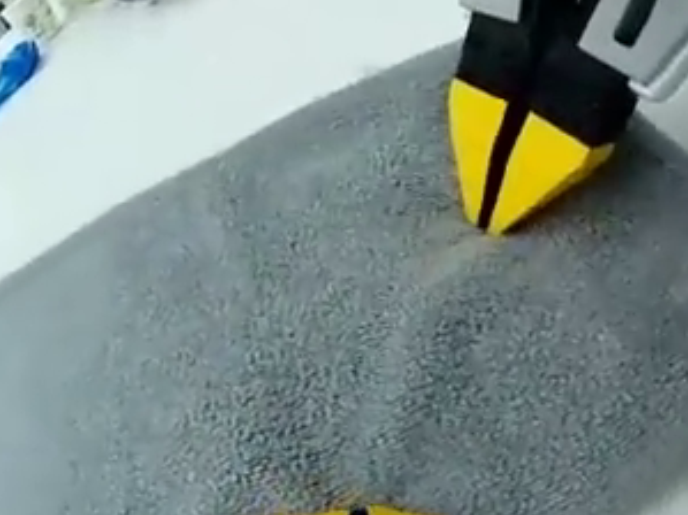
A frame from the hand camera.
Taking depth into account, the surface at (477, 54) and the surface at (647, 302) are 9 cm apart.
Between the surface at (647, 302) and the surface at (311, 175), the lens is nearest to the surface at (647, 302).
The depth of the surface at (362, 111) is 21 cm.
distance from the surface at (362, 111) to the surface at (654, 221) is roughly 13 cm
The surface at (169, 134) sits 26 cm from the camera.
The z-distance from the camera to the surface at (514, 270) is 14 cm.
